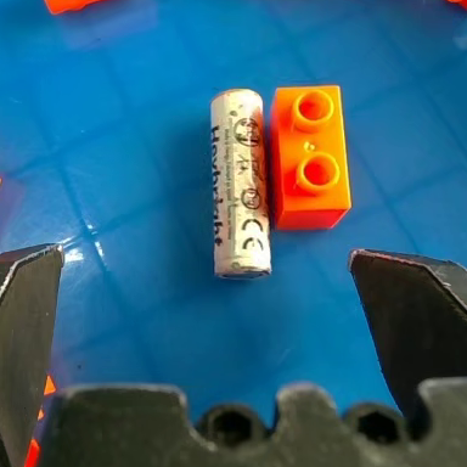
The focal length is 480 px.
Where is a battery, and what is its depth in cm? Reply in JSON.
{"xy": [237, 185], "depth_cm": 12.0}
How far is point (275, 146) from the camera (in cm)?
12.5
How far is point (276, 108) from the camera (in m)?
0.124
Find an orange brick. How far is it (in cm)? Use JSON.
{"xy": [311, 156], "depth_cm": 11.7}
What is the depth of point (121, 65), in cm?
14.9
